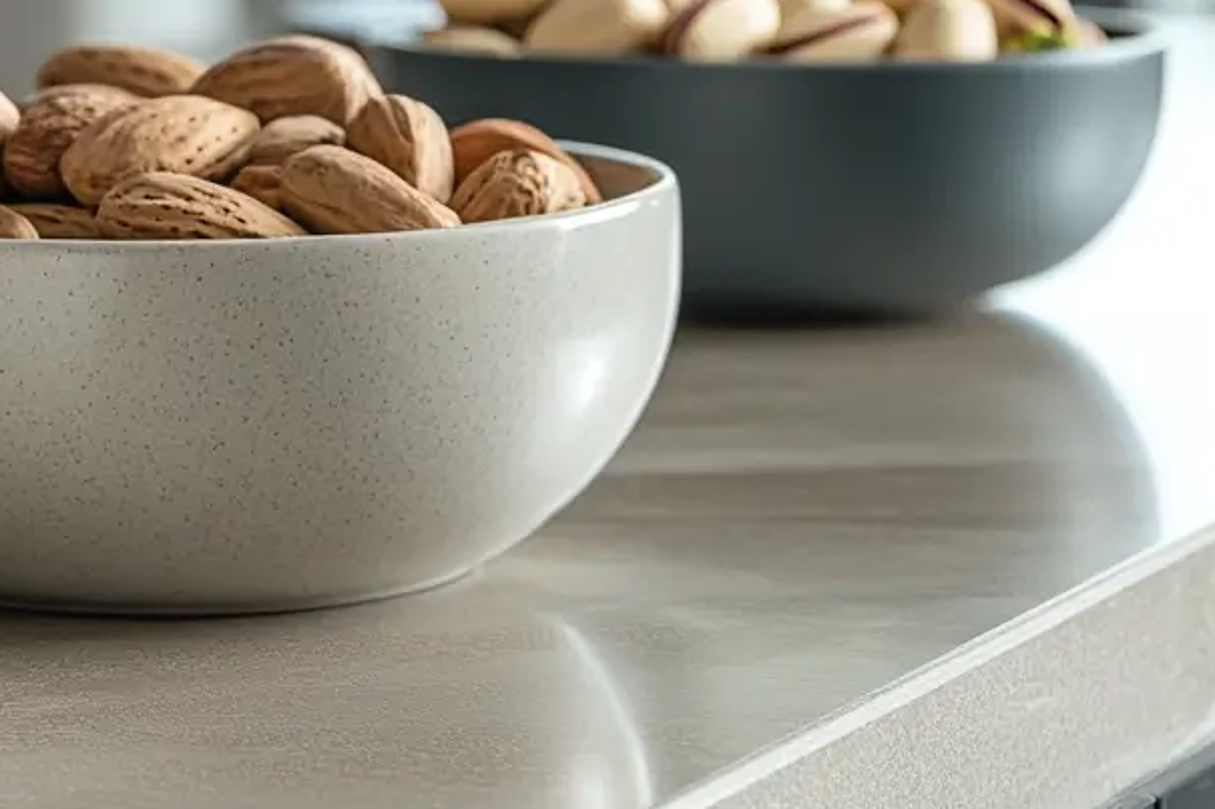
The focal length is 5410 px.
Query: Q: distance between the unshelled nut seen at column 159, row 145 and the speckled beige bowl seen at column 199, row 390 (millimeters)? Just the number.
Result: 37
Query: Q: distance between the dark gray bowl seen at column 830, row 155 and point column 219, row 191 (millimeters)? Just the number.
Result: 275
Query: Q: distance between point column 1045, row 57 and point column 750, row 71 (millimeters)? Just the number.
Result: 53
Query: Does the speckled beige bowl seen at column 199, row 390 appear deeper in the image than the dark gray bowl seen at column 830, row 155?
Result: No.
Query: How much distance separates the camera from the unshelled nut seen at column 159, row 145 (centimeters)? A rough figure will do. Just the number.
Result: 71
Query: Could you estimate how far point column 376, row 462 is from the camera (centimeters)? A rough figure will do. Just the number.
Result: 70
